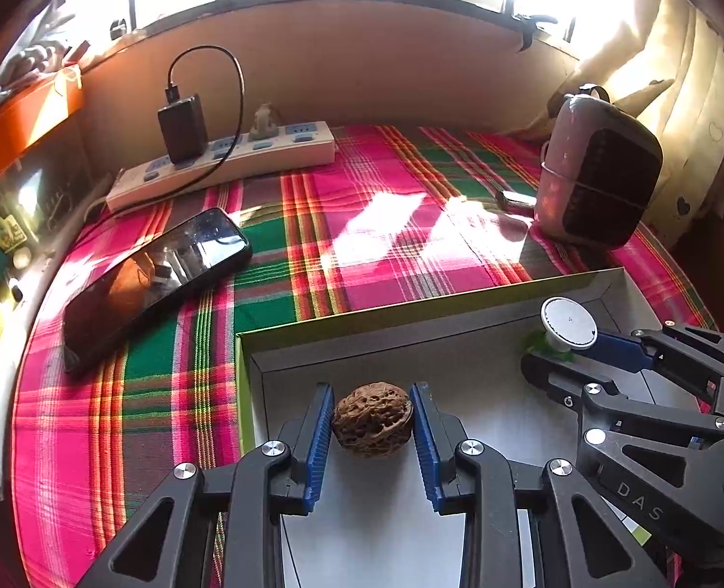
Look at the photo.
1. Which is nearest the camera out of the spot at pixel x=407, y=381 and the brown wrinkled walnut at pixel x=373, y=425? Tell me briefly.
It looks like the brown wrinkled walnut at pixel x=373, y=425 is nearer.
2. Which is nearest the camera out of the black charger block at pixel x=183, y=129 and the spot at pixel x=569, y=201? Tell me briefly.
It looks like the spot at pixel x=569, y=201 is nearer.
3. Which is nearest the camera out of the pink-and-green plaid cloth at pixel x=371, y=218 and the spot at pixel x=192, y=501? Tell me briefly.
It looks like the spot at pixel x=192, y=501 is nearer.
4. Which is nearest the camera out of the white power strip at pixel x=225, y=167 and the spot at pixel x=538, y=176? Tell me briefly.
It looks like the white power strip at pixel x=225, y=167 is nearer.
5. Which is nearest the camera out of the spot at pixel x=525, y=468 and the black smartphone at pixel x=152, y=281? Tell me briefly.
It looks like the spot at pixel x=525, y=468 is nearer.
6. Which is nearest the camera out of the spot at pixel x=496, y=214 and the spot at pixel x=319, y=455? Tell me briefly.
It looks like the spot at pixel x=319, y=455 is nearer.
